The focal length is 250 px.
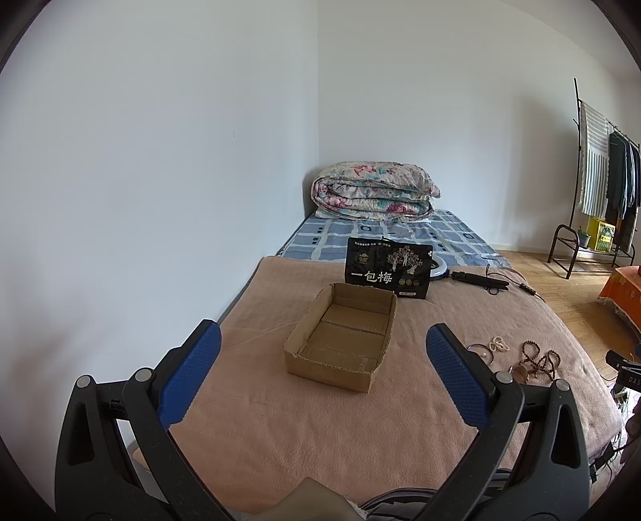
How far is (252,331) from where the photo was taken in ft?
1.723

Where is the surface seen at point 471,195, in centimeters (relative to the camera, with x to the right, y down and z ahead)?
(119.8, -45.4, 167.9)

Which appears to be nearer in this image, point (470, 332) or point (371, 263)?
point (470, 332)

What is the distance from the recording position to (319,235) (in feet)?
3.864

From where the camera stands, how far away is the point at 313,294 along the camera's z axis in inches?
26.59

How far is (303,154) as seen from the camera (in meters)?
1.316

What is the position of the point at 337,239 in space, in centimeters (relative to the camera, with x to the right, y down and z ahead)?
(7.1, -5.8, 111.2)

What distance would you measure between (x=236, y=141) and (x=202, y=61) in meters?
0.251

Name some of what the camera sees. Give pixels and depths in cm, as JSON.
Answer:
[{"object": "cardboard box", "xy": [341, 334], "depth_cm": 51.8}, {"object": "black pouch", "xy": [388, 272], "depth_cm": 64.9}]

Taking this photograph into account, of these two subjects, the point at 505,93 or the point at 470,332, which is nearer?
the point at 470,332

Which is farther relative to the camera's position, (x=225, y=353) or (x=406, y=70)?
(x=406, y=70)

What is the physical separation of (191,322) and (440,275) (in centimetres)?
71.5

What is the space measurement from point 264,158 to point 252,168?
0.112 m

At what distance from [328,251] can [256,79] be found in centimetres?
69.3

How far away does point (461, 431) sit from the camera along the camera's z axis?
0.271 meters

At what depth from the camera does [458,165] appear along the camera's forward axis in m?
1.613

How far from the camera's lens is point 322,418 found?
33.1 centimetres

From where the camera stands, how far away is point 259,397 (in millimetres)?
364
